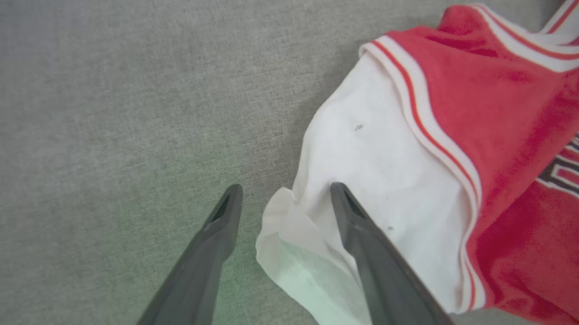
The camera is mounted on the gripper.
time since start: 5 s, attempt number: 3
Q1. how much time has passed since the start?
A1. 5 seconds have passed since the start.

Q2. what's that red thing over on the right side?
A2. a piece of clothing with white trim

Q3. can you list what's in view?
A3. there's red and white clothing, a grey surface and two dark gripper fingers.

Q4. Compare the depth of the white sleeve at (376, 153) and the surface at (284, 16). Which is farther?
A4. The surface at (284, 16).

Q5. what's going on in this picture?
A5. a gripper's two dark fingers are positioned around the edge of some red and white clothing on a grey surface.

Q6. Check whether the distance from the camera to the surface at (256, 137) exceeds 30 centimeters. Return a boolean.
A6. False

